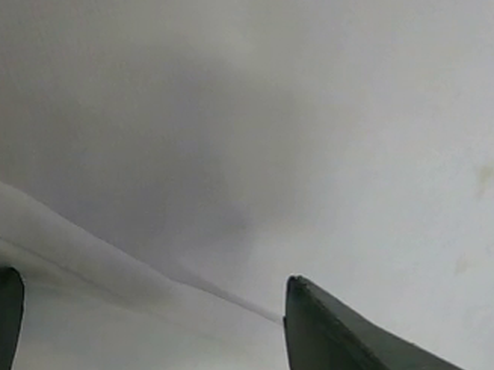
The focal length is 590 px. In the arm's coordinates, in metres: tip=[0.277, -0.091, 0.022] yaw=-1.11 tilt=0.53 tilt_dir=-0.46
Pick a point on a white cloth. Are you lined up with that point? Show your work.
White cloth: at (222, 73)
Going straight down, the gripper lands at: (125, 251)
Gap right in the image: about 0.027 m
Gap up in the image: about 0.047 m
Image right, in the arm's axes = (cos(yaw), sin(yaw)) = (cos(-1.11), sin(-1.11)) = (0.445, -0.896)
Image up, in the arm's axes = (-sin(yaw), cos(yaw)) = (0.896, 0.445)
Move = gap right * image right + gap up * image up = 0.027 * (0.445, -0.896) + 0.047 * (0.896, 0.445) = (0.054, -0.003) m
New position = tip + move = (0.277, -0.091) + (0.054, -0.003) = (0.331, -0.094) m
Length of the move = sqrt(0.054^2 + (-0.003)^2) = 0.054 m
Lined up (within 0.02 m)? 0.054 >= 0.02, so no
